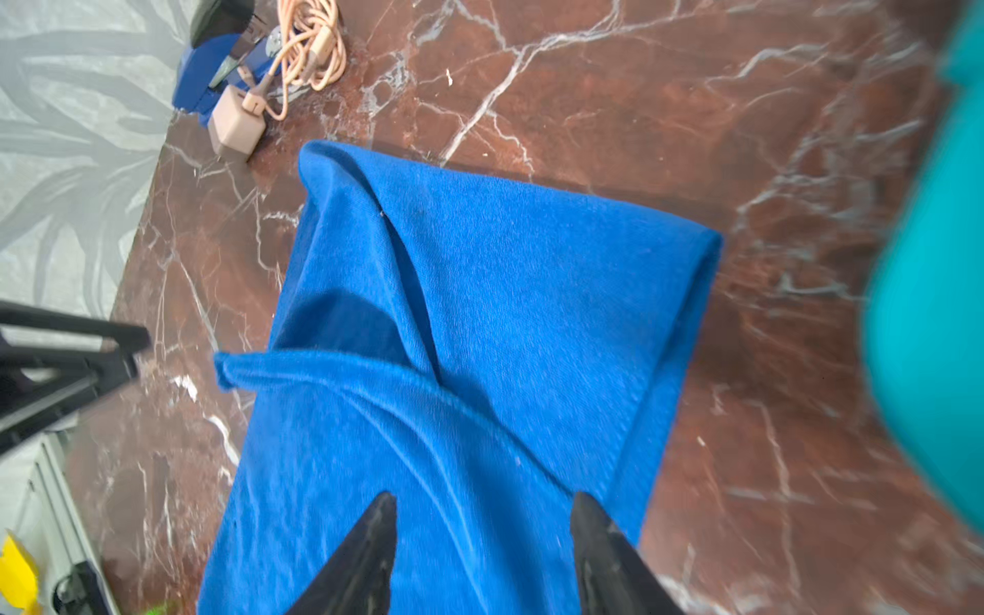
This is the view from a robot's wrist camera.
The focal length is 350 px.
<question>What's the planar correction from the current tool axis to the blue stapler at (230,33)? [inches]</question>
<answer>8.0 in to the left, then 5.9 in up</answer>
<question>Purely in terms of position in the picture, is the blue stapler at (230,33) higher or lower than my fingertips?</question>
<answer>higher</answer>
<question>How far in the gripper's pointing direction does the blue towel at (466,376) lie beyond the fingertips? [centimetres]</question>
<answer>9.4 cm</answer>
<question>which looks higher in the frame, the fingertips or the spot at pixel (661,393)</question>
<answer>the spot at pixel (661,393)</answer>
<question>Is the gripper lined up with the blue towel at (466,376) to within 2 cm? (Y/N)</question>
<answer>N</answer>
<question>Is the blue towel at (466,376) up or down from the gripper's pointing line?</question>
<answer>down</answer>
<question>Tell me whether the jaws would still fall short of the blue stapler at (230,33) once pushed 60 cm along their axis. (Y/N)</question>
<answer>N</answer>
